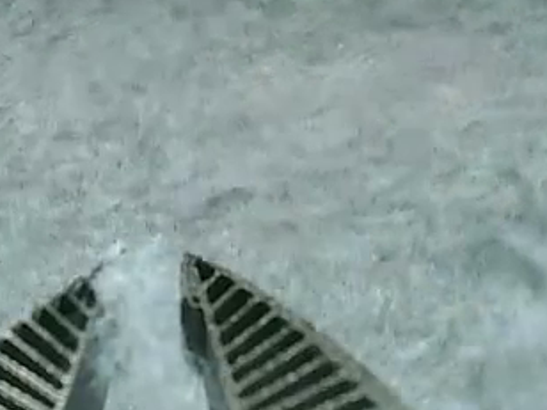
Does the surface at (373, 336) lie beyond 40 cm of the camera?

nope

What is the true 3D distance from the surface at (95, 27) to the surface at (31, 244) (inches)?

3.5 in

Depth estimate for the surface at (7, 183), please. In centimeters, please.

23.5 cm

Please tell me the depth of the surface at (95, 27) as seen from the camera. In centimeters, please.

27.3 cm

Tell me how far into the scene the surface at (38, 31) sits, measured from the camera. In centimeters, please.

27.2 cm

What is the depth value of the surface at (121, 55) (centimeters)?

26.5 cm

